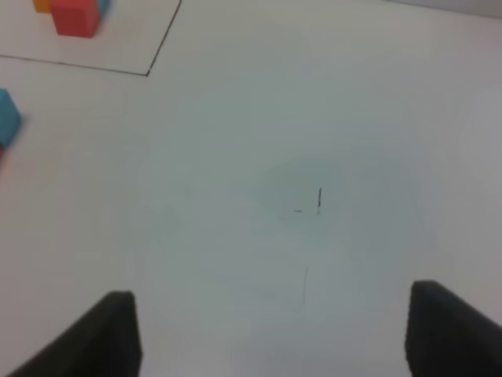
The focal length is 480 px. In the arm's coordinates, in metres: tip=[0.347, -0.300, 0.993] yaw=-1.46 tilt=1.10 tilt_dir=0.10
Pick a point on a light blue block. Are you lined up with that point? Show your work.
Light blue block: pixel (6, 117)
Going straight down, the gripper lands: below the image
Offset right in the image ≈ -0.209 m
Offset up in the image ≈ 0.282 m
Image right, in the arm's axes = (cos(yaw), sin(yaw)) = (cos(-1.46), sin(-1.46)) = (0.111, -0.994)
Image up, in the arm's axes = (-sin(yaw), cos(yaw)) = (0.994, 0.111)
Move = offset right × image right + offset up × image up = -0.209 × (0.111, -0.994) + 0.282 × (0.994, 0.111) = (0.257, 0.239) m
Goal = tip + move = (0.347, -0.300) + (0.257, 0.239) = (0.604, -0.061) m
Distance to move = √(0.257² + 0.239²) = 0.351 m
Lined up (within 0.02 m)? 0.351 ≥ 0.02, so no
